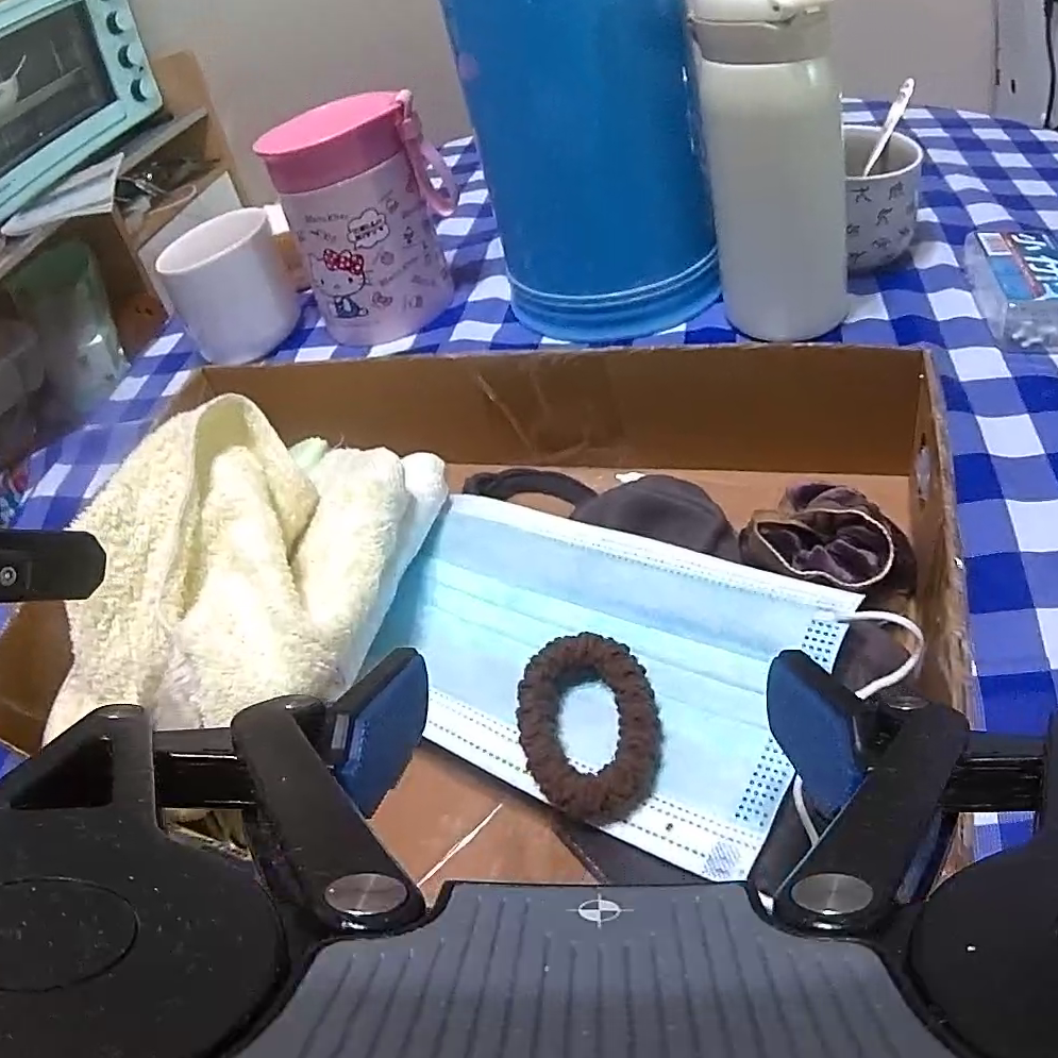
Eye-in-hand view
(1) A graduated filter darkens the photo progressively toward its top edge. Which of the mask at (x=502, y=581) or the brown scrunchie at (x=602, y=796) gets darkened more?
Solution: the mask
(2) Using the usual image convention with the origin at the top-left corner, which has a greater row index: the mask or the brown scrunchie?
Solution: the brown scrunchie
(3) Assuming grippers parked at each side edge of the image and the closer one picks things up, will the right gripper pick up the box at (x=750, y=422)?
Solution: yes
